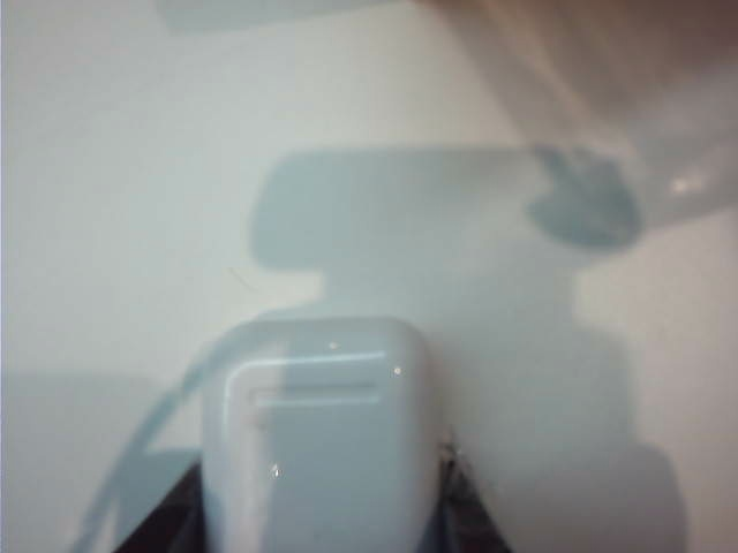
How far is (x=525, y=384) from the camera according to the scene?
105 millimetres

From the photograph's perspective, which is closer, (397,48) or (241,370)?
(241,370)

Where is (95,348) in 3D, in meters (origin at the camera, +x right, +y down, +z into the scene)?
(-0.058, 0.014, 0.107)

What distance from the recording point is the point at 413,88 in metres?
0.112

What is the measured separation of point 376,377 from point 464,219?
0.138 feet

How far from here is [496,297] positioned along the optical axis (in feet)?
0.352

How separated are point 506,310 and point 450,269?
0.047 feet

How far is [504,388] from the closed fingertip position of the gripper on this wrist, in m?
0.039

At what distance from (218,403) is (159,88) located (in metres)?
0.071

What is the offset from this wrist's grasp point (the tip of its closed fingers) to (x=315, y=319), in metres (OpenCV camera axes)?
(-0.003, -0.030, 0.005)

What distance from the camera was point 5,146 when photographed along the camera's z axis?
4.39 inches

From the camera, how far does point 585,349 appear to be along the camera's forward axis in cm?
10.6

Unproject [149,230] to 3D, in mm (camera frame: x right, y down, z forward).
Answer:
(-48, -10, 110)

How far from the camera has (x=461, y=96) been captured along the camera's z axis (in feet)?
0.367

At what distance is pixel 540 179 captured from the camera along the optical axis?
0.360ft

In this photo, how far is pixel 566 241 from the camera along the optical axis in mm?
108

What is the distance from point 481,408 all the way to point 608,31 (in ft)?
0.278

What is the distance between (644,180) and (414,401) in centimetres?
6.9

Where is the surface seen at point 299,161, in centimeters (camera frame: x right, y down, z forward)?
(-1.7, -2.5, 11.1)

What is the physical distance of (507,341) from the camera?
0.349 feet

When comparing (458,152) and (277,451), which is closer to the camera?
(277,451)

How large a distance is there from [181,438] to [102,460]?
0.016 m

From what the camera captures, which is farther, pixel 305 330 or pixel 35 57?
pixel 35 57

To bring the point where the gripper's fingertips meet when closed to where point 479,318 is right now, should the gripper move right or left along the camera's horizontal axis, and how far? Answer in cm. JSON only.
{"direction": "right", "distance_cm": 3.0}
